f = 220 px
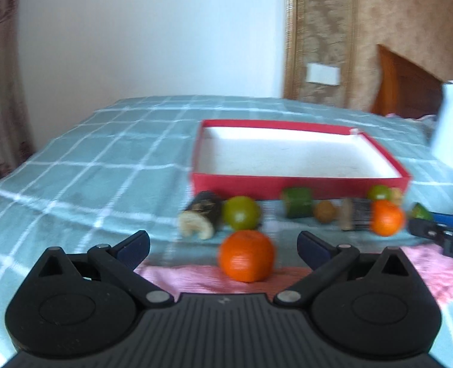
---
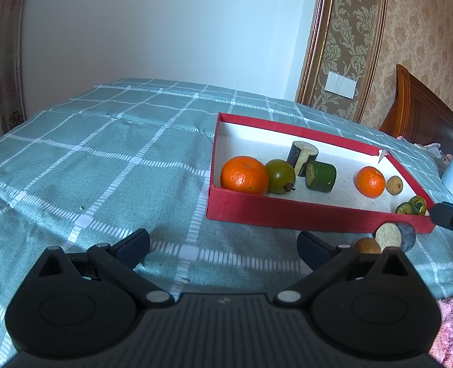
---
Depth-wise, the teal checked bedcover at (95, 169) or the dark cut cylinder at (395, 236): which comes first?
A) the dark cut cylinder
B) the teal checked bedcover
A) the dark cut cylinder
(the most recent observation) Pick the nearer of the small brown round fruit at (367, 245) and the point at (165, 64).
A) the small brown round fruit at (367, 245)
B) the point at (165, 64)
A) the small brown round fruit at (367, 245)
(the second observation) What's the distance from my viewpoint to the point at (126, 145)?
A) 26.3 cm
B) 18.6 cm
A) 26.3 cm
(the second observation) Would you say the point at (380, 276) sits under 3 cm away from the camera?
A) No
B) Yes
A) No
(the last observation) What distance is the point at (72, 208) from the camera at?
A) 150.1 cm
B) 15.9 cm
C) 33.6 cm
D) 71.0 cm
B) 15.9 cm
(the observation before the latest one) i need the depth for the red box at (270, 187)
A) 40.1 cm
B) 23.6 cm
B) 23.6 cm
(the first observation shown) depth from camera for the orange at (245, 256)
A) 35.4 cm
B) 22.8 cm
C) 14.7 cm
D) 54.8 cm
C) 14.7 cm
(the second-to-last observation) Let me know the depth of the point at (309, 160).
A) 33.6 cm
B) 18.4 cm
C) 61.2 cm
A) 33.6 cm
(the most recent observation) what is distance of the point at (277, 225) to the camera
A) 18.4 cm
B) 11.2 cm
A) 18.4 cm
